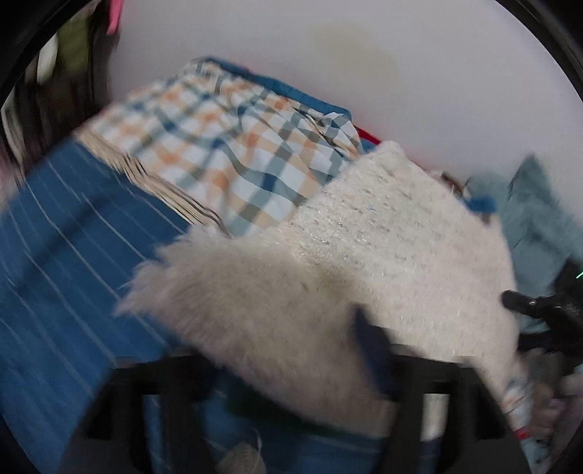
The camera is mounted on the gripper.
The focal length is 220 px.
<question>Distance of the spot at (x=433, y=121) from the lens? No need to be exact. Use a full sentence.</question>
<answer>Looking through the camera, the spot at (x=433, y=121) is about 50 cm away.</answer>
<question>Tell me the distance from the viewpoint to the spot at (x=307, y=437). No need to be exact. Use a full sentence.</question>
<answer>The spot at (x=307, y=437) has a depth from the camera of 18 cm.</answer>
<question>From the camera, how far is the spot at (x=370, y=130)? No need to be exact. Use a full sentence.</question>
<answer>Seen from the camera, the spot at (x=370, y=130) lies at a depth of 61 cm.</answer>
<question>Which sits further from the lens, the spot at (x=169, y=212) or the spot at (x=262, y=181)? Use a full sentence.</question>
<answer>Between the spot at (x=262, y=181) and the spot at (x=169, y=212), the more distant from the lens is the spot at (x=262, y=181).</answer>
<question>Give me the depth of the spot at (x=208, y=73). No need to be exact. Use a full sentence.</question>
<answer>The spot at (x=208, y=73) sits 47 cm from the camera.</answer>
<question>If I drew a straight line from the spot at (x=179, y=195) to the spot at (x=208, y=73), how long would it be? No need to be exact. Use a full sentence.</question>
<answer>The spot at (x=208, y=73) lies at a distance from the spot at (x=179, y=195) of about 47 cm.</answer>
